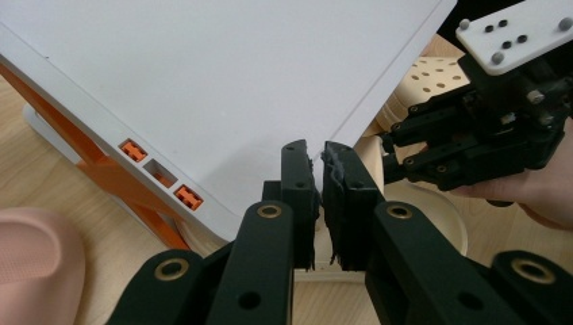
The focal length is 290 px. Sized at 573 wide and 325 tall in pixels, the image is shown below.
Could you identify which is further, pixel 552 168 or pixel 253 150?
pixel 552 168

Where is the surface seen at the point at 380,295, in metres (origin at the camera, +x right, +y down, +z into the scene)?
(0.024, 0.033, 0.073)

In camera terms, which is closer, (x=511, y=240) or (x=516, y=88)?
(x=516, y=88)

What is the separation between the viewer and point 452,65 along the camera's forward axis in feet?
1.14

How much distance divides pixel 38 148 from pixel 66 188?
1.98 inches

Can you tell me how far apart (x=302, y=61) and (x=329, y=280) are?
194mm

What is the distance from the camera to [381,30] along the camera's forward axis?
7.83 inches

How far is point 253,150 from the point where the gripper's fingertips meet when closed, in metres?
0.04

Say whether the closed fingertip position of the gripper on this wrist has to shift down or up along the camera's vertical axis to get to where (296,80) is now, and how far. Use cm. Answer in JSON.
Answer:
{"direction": "up", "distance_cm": 4.9}

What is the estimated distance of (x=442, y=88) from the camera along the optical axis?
1.068 ft

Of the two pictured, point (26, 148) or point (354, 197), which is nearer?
point (354, 197)

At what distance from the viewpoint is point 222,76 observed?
15.7 cm

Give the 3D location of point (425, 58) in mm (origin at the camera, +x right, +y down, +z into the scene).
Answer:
(168, -126, 355)

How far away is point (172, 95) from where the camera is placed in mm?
140

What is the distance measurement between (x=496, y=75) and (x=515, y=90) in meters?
0.01

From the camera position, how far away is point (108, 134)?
0.346 feet

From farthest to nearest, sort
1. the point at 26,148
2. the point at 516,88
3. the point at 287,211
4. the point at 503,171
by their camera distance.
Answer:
1. the point at 26,148
2. the point at 503,171
3. the point at 516,88
4. the point at 287,211

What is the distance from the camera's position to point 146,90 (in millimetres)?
136

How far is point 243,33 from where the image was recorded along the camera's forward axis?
17.0cm

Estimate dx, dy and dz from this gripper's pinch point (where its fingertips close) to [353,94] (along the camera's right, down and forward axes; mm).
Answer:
(29, -42, 61)

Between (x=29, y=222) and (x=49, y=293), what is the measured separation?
0.05m

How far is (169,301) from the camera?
0.05 meters

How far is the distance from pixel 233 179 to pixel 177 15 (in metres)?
0.10

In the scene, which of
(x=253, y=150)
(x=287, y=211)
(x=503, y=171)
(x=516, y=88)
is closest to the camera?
(x=287, y=211)

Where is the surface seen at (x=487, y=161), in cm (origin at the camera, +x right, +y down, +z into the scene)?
(12.8, -0.1, 18.7)

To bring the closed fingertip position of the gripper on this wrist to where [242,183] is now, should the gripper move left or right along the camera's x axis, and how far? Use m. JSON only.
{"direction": "left", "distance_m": 0.029}

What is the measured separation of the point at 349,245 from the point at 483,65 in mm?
143
